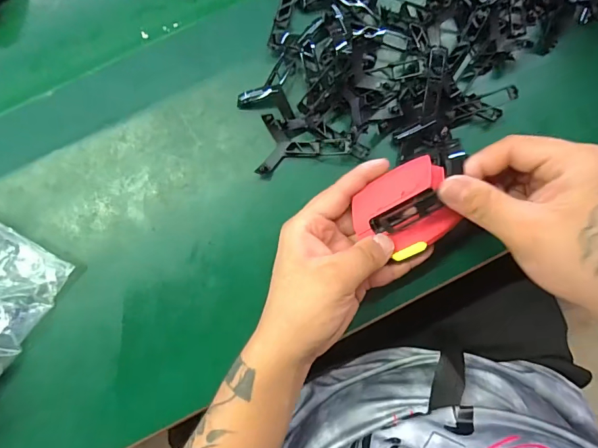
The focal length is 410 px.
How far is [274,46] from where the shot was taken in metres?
0.34

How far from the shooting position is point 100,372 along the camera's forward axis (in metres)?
0.34

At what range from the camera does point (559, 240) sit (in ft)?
0.76

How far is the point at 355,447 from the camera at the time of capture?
0.30 m

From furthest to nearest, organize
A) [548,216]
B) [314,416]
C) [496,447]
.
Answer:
[314,416]
[496,447]
[548,216]

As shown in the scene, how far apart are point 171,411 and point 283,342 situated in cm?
13.9

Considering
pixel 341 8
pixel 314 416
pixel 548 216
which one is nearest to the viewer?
pixel 548 216

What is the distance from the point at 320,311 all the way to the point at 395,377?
0.502ft

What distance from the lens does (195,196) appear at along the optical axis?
351mm

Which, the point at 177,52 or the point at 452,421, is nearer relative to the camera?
the point at 452,421

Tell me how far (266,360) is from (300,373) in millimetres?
32

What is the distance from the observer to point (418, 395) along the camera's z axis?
13.44 inches

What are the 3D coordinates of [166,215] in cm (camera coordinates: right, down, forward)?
(-11.2, -0.8, 35.1)

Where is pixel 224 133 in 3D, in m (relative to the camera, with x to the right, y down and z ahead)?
(-0.064, -0.078, 0.352)

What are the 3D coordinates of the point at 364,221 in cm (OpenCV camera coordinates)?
(4.9, -0.2, 30.4)

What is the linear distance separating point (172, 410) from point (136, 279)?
0.371ft

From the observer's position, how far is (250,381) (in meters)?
0.28

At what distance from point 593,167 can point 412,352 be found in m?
0.25

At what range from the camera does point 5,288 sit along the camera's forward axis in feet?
1.12

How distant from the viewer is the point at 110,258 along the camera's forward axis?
34.8cm

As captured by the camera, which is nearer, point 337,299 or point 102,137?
point 337,299

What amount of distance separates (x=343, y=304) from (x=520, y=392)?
201 mm

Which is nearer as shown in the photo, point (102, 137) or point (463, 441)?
point (463, 441)
